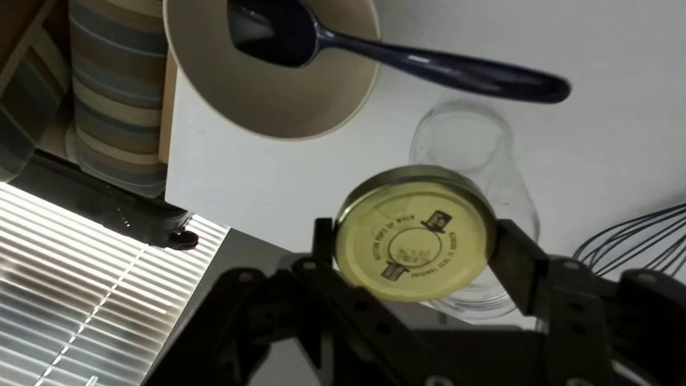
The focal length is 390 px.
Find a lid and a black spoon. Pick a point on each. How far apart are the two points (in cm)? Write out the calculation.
Lid: pixel (415, 221), depth ~ 14.9 cm
Black spoon: pixel (280, 34), depth ~ 28.8 cm
Offset in the image plane ~ 14.8 cm
Depth offset = 28.8 - 14.9 = 13.9 cm
Straight-line distance = sqrt(offset in the image plane**2 + depth offset**2) = sqrt(14.8**2 + 13.9**2) = 20.3 cm
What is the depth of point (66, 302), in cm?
75.0
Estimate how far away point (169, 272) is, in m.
0.865
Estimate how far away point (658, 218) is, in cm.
36.7
